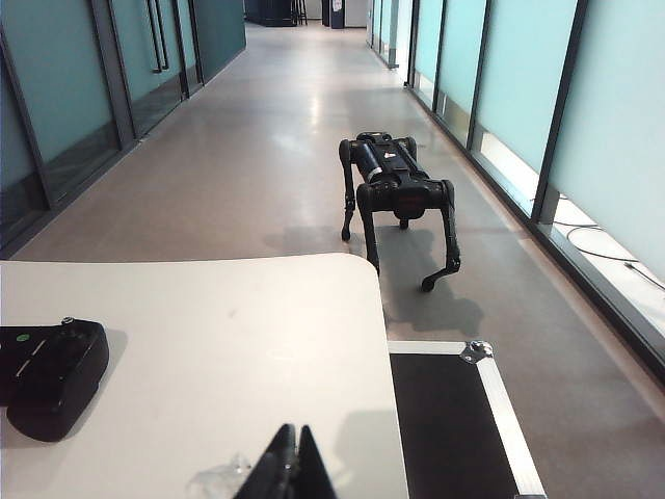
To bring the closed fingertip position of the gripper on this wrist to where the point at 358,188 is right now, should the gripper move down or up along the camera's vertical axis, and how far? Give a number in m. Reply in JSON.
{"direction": "up", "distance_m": 0.233}

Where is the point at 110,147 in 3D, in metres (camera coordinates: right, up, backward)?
(-1.421, 0.629, -2.963)

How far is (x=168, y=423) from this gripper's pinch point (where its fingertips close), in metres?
0.322

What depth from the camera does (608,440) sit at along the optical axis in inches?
46.59

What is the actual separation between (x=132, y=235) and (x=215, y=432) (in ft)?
6.468

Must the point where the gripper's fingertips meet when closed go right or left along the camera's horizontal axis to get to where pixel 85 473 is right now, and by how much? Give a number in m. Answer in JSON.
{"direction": "left", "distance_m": 0.170}

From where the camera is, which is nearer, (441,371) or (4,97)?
(441,371)

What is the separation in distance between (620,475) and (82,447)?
3.894 feet

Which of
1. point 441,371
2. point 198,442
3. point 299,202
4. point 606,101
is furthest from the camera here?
point 299,202

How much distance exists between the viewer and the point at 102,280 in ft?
1.812

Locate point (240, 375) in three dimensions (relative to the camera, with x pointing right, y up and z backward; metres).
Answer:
(-0.087, -0.114, -0.422)

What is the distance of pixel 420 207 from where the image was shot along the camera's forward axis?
1537 mm

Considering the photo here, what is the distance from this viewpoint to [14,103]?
1.996 m

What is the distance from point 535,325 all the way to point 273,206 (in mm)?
1396

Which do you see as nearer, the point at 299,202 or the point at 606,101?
the point at 606,101

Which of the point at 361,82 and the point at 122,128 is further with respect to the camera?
the point at 361,82

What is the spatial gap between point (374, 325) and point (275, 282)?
0.135 metres

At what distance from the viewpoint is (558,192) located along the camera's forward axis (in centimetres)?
209.2

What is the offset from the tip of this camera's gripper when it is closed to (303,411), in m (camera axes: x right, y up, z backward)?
(-0.019, -0.096, -0.292)

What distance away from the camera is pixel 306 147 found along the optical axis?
10.895 feet

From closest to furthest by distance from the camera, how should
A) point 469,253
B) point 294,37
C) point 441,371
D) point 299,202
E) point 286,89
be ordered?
point 441,371 < point 469,253 < point 299,202 < point 286,89 < point 294,37

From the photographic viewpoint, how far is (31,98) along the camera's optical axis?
2127mm

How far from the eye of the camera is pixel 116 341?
45.8cm

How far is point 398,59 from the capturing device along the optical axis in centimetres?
561.4

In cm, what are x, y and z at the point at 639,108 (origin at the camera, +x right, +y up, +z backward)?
(93.6, 43.3, -147.4)

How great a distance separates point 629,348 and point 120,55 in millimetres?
3199

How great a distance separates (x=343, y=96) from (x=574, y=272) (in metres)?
3.485
